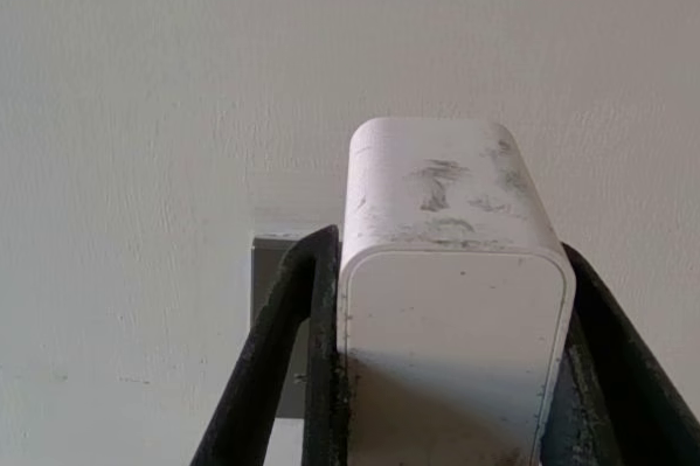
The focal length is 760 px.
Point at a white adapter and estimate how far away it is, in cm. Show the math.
Location: (457, 277)
Edges: (338, 333), (562, 346)
Size in the image = √((562 − 338)² + (346 − 333)²) = 224 px
Physical size ≈ 2.9 cm
Depth = focal length × physical size ÷ size in the image = 760 × 2.9 ÷ 224 = 9.8 cm
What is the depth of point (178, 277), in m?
0.302
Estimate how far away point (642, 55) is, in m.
0.280
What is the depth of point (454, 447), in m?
0.106
